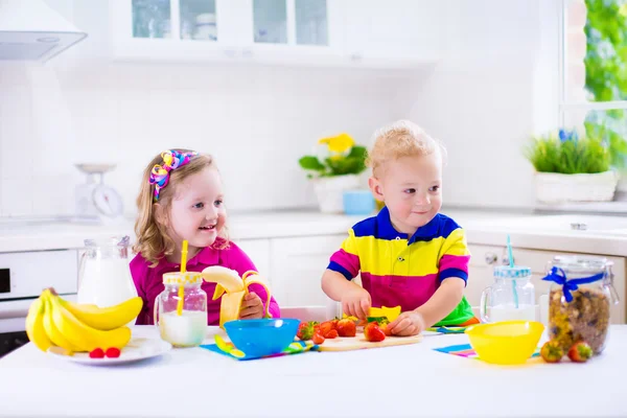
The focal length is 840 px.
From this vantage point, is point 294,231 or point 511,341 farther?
point 294,231

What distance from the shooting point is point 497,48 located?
11.9ft

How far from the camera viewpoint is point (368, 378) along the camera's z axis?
4.27ft

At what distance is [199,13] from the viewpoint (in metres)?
3.39

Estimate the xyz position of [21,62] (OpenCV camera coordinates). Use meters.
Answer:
(-1.20, -0.60, 3.43)

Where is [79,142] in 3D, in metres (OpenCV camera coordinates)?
(-1.00, -0.29, 3.59)

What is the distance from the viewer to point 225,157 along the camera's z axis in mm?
3871

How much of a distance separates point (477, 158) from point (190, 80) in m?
1.34

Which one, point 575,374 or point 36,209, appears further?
point 36,209

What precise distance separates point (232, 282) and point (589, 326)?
685 mm

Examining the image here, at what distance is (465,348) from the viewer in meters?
1.53

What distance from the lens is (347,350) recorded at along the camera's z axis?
1.53m

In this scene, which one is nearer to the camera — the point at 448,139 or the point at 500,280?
the point at 500,280

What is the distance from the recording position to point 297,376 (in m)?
1.32

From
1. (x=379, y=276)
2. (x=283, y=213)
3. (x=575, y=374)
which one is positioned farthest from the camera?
(x=283, y=213)

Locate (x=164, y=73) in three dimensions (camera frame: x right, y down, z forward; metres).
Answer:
(-0.66, -0.60, 3.73)

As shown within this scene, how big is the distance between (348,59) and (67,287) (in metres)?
1.55

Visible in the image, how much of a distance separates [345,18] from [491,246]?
1.29 meters

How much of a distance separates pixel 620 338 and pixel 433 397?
592 millimetres

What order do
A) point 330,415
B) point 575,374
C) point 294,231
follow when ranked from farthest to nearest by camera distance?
point 294,231 > point 575,374 > point 330,415

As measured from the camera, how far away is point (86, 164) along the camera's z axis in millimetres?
3307

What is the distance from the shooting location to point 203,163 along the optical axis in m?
2.04

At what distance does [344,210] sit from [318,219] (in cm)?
33
